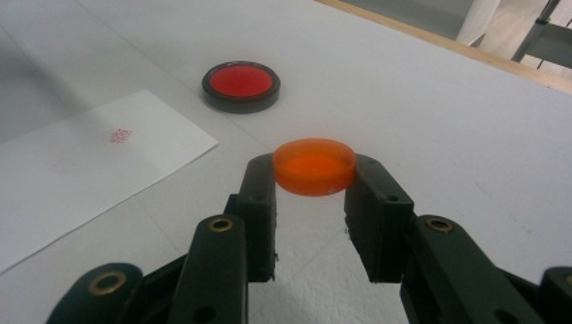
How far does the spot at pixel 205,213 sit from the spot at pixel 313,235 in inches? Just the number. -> 2.5
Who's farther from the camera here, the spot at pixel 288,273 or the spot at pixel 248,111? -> spot at pixel 248,111
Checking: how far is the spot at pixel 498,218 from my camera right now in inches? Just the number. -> 7.3
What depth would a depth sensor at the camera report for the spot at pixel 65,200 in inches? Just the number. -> 6.8
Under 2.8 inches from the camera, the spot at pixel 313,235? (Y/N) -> N.
